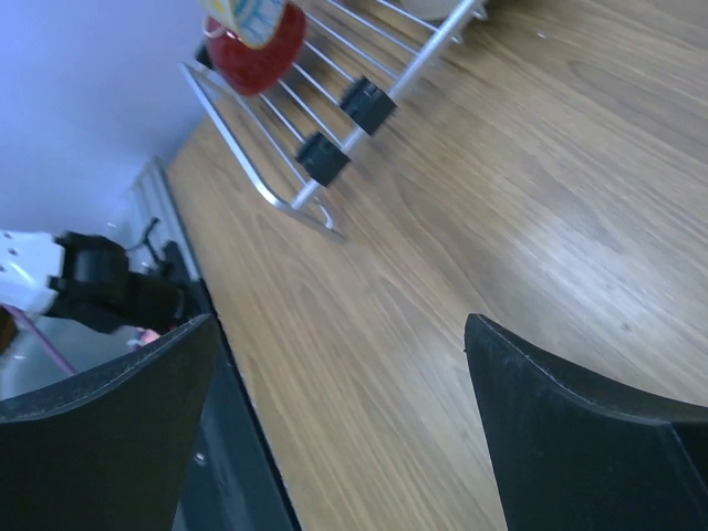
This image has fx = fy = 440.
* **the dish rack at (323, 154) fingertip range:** 21.3 centimetres.
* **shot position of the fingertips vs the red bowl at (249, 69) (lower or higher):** Lower.
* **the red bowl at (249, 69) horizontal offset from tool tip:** 10.4 centimetres to the left.
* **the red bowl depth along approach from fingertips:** 37.1 centimetres.
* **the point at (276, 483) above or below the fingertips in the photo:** Below.
